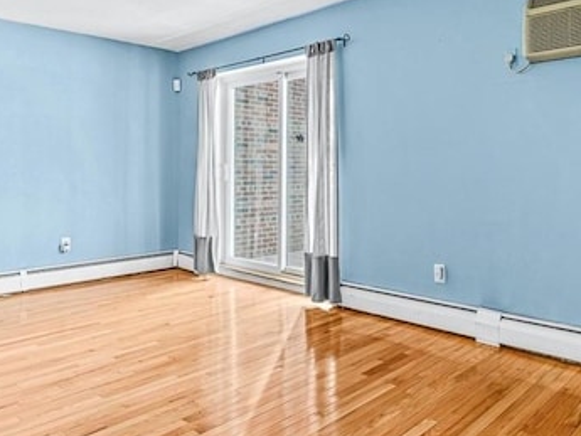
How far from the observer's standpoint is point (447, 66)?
3.35 metres

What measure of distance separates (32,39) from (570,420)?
5.12 m

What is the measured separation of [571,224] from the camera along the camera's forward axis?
286 centimetres

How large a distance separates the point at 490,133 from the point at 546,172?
1.41 feet

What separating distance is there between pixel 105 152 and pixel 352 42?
289 centimetres

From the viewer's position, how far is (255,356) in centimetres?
313

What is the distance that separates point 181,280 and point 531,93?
3746mm

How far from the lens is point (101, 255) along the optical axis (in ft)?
17.5

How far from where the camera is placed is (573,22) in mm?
2665

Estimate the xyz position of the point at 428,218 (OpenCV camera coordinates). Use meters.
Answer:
(1.00, -0.01, 3.55)

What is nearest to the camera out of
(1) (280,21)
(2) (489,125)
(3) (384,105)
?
(2) (489,125)

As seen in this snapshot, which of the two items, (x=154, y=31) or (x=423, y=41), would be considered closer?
(x=423, y=41)

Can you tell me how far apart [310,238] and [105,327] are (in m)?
1.68

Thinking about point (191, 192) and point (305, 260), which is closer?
point (305, 260)

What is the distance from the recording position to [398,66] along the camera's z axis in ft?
11.9

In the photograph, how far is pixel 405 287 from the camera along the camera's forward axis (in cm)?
373

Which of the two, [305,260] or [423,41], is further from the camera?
[305,260]

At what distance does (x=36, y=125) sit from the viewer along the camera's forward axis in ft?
15.7

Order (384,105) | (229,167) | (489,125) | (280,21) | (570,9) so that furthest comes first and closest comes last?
(229,167) → (280,21) → (384,105) → (489,125) → (570,9)

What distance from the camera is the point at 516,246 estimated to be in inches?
122

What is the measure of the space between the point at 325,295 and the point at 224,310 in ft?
2.71

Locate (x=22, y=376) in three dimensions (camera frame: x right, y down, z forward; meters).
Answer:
(-1.46, 0.85, 2.91)

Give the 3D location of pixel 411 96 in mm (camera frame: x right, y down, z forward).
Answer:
(902, -906, 3571)
